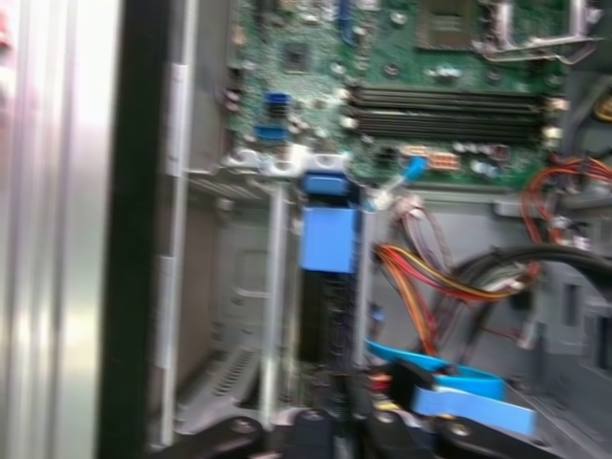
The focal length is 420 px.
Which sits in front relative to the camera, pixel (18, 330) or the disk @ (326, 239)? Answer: The disk @ (326, 239)
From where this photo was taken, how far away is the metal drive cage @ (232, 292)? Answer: 0.330 m
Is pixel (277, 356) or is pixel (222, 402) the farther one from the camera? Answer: Pixel (222, 402)
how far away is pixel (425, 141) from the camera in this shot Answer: 0.311 m
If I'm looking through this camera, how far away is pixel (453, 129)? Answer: 0.304 m
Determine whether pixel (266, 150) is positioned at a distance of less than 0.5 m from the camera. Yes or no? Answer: Yes
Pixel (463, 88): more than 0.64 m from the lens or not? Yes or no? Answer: No
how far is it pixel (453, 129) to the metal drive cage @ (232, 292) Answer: 0.205 m
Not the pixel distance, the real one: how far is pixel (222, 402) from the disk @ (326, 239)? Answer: 0.105 m
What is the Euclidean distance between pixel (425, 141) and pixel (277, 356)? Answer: 0.202 m
